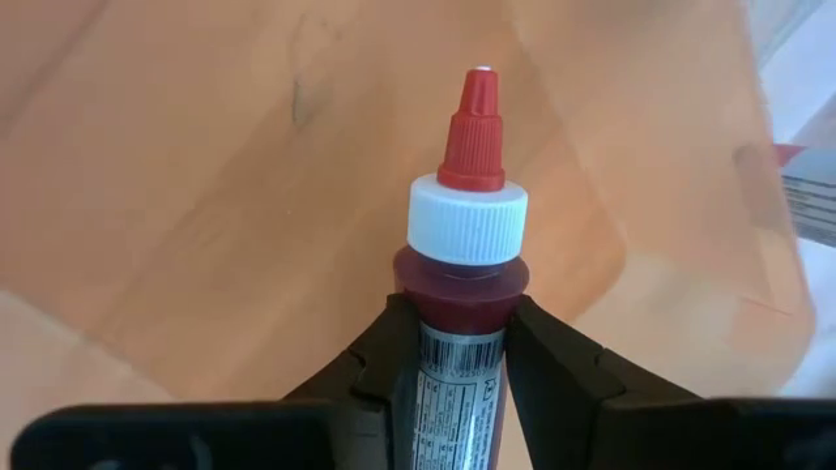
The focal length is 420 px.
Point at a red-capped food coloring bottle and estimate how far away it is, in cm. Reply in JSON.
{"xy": [460, 266], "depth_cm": 9.4}
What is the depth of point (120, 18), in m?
0.106
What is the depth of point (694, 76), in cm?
16.6
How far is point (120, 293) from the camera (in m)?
0.127
